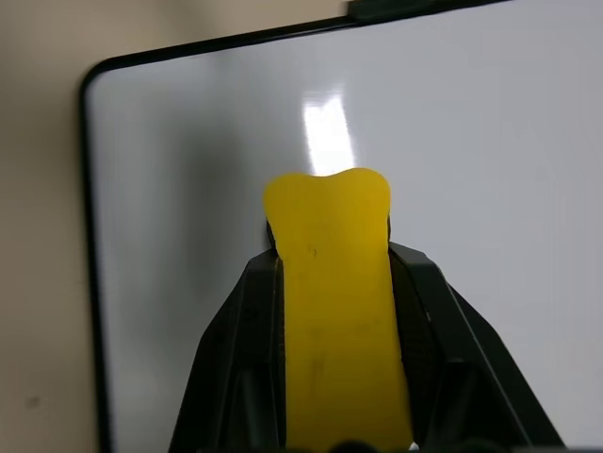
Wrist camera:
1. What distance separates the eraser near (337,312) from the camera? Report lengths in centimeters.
8 cm
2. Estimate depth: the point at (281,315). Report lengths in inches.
3 in
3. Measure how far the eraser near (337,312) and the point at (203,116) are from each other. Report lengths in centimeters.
8 cm
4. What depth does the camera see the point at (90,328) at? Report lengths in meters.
0.12 m
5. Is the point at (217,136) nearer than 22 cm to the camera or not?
Yes
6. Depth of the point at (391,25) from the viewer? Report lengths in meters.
0.13 m
